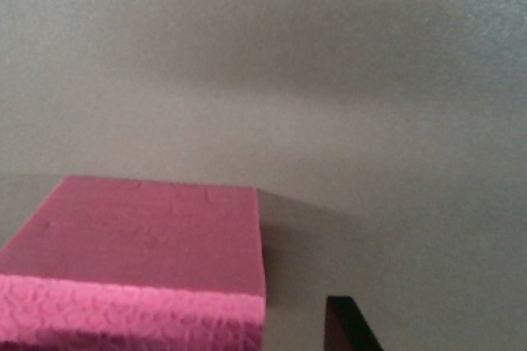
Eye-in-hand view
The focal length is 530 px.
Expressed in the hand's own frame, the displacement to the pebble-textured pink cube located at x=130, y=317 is 0.2 inches left, 1.0 inches up and 2.0 inches back.
